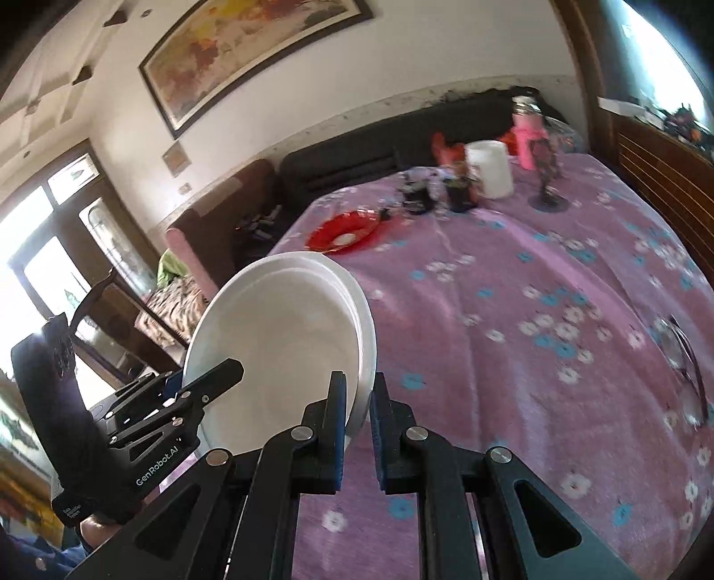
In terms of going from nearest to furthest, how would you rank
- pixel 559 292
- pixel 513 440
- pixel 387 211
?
pixel 513 440
pixel 559 292
pixel 387 211

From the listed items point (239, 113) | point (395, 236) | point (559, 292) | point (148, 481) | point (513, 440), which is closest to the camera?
point (148, 481)

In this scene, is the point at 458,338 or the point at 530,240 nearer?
the point at 458,338

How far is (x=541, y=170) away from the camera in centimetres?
35.8

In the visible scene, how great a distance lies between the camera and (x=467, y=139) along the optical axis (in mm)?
1187

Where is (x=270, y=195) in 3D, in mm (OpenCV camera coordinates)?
(-590, -814, 1803)

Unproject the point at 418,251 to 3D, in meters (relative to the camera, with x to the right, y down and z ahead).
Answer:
(0.108, -0.093, 0.436)

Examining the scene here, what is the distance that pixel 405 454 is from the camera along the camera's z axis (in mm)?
72

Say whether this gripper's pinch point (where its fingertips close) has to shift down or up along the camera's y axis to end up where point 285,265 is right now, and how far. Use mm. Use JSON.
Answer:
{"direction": "up", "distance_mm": 64}

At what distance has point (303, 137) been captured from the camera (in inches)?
65.47

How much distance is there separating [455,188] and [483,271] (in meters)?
0.202

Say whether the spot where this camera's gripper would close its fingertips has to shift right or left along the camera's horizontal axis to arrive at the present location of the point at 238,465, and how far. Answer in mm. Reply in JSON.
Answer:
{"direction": "left", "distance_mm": 35}

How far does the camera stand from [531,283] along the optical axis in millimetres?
297

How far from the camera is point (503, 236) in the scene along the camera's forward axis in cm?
37.8

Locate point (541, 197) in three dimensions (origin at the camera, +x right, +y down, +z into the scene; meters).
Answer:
(0.370, -0.218, 0.412)

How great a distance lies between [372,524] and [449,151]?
129.9cm

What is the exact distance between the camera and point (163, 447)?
101 mm

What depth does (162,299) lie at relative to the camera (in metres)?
2.125

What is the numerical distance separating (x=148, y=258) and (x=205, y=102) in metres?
2.033

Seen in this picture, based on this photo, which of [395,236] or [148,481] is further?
[395,236]

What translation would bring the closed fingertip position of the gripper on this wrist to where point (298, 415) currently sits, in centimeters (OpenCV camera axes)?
(-3.8, 3.7, 4.8)

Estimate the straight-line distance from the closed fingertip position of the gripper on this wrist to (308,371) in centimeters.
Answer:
6.7

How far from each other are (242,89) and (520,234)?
6.956 feet

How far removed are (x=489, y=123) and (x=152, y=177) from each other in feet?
9.932

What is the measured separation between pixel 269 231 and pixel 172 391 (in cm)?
147.9

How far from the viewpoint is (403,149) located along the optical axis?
1.366m

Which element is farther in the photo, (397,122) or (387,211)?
(397,122)
